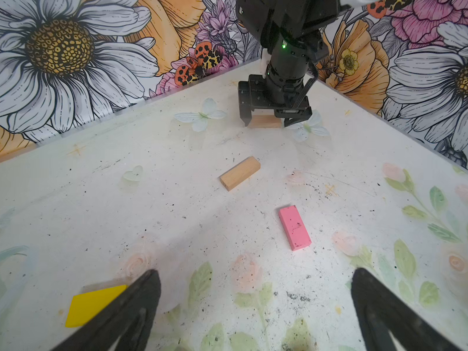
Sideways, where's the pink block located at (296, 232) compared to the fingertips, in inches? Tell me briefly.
2.4 inches to the right, more or less.
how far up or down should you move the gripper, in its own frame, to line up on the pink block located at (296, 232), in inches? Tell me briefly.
Go 4.9 inches down.
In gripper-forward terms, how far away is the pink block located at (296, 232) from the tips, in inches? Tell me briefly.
Close to 6.5 inches.
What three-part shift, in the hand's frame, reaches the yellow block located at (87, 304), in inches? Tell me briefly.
7.9 inches to the left, 6.1 inches down and 3.3 inches forward.
